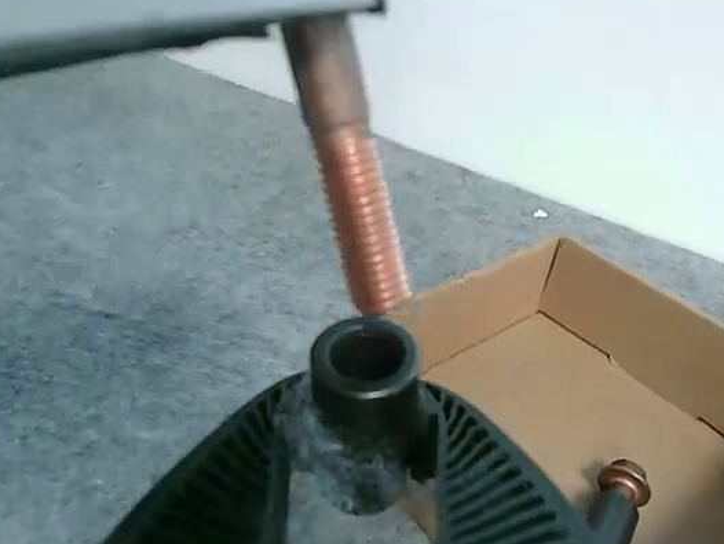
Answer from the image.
Input: The spot at [683, 285] and the spot at [559, 141]: which one is nearer to the camera? Answer in a sentence.
Output: The spot at [683, 285] is the nearer one.
Input: Less than 90 centimetres from the camera: is that where the spot at [397, 51] is?
Output: yes
Input: Between the spot at [559, 141] and the spot at [573, 3], what's the distance? In cm, please. Tell me briefly.
Output: Best guess: 9.3 centimetres.
